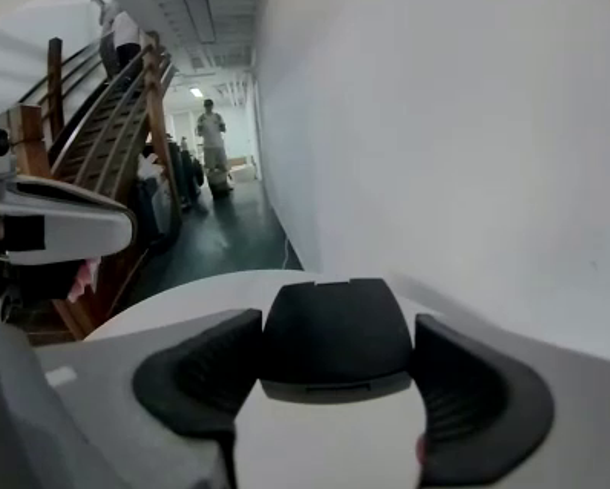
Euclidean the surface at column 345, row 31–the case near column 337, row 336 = 657mm
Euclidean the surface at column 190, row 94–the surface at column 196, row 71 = 445mm
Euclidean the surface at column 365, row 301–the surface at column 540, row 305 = 252mm
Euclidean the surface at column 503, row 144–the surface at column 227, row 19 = 3491mm
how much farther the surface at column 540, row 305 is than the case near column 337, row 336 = 83mm
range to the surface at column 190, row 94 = 3560mm
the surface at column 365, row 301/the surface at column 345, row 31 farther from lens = the surface at column 345, row 31
